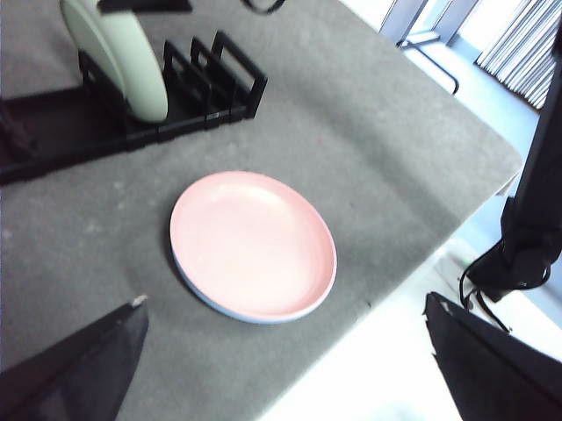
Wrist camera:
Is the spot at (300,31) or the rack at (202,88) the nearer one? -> the rack at (202,88)
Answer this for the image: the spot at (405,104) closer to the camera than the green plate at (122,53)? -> no
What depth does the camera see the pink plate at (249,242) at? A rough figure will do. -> 49 centimeters
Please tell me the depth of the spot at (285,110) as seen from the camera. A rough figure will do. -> 69 centimeters
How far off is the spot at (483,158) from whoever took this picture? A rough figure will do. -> 83 centimeters
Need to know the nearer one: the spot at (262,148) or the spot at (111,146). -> the spot at (111,146)
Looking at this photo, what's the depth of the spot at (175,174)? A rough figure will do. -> 52 centimeters
